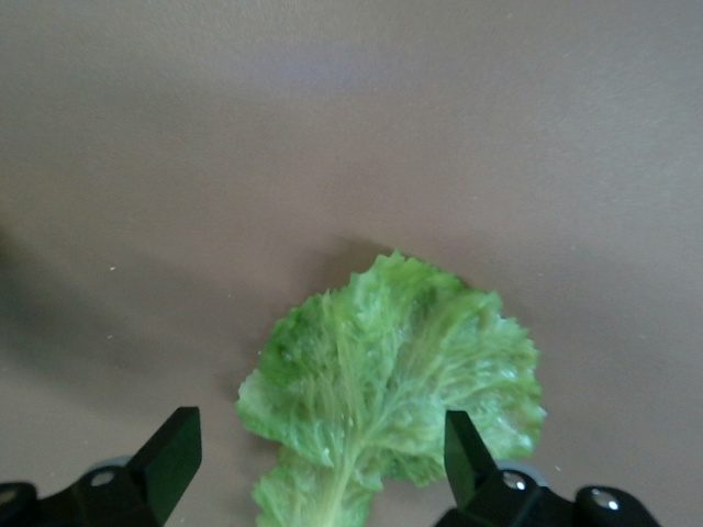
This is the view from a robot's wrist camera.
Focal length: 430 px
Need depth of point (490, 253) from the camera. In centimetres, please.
16.8 cm.
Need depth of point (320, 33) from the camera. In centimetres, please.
14.7 cm.
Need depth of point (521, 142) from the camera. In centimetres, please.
15.5 cm.
